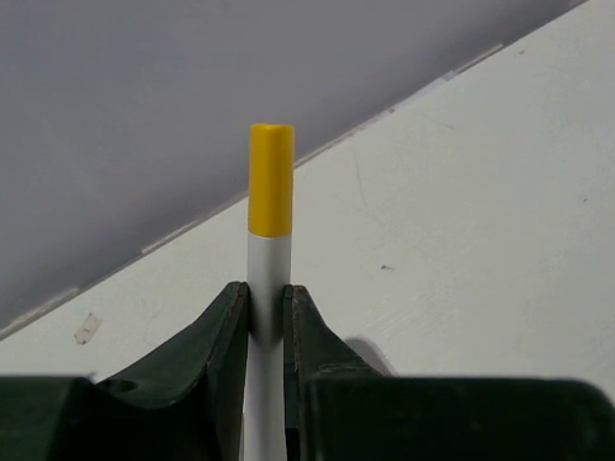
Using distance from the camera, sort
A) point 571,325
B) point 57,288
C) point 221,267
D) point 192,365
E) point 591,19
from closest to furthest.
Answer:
point 192,365 → point 571,325 → point 221,267 → point 57,288 → point 591,19

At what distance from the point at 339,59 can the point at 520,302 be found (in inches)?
11.83

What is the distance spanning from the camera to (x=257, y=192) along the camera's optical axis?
137 mm

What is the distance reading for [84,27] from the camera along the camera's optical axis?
0.385 m

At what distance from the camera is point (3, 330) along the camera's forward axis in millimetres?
494

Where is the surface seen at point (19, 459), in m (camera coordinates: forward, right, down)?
(0.029, -0.018, 0.014)

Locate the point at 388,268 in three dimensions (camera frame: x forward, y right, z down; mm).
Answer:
(379, 60, 29)

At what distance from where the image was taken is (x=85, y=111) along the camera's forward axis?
42.0 centimetres

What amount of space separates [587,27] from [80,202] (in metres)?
0.538

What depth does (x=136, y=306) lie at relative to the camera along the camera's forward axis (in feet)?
1.421

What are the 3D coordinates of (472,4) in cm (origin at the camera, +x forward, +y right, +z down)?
(54.0, 17.5, -24.0)

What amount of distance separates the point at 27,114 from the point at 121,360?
216mm

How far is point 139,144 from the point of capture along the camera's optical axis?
458 mm

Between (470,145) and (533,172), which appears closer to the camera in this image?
(533,172)

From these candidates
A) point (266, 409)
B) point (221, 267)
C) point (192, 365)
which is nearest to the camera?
point (192, 365)

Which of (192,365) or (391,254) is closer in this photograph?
(192,365)

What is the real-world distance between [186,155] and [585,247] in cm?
34.8

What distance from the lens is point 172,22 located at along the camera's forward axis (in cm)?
41.3

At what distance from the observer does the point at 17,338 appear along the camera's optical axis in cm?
45.0

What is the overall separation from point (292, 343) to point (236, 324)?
0.059 ft

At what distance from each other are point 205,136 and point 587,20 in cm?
41.4

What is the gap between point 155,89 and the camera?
0.437 m

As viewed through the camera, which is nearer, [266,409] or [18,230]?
[266,409]
